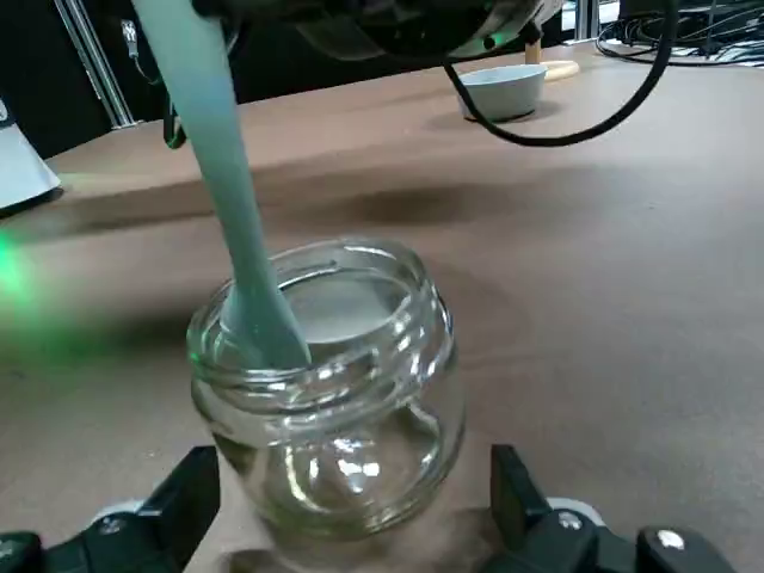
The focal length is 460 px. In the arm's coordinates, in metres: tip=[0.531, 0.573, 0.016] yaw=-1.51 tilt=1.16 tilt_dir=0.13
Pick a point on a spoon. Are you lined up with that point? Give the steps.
Spoon: at (234, 215)
Where the gripper would land if it went straight down: (358, 450)
Gap right in the picture ≈ -0.017 m
Gap up in the picture ≈ 0.010 m
Picture right, in the arm's axes = (cos(yaw), sin(yaw)) = (cos(-1.51), sin(-1.51)) = (0.061, -0.998)
Picture up, in the arm's axes = (-sin(yaw), cos(yaw)) = (0.998, 0.061)
Move = gap right * picture right + gap up * picture up = -0.017 * (0.061, -0.998) + 0.010 * (0.998, 0.061) = (0.009, 0.018) m
Target = tip + move = (0.531, 0.573) + (0.009, 0.018) = (0.540, 0.591) m
Length of the move = sqrt(0.009^2 + 0.018^2) = 0.02012 m
Lined up (within 0.02 m)? 0.02012 >= 0.02, so no
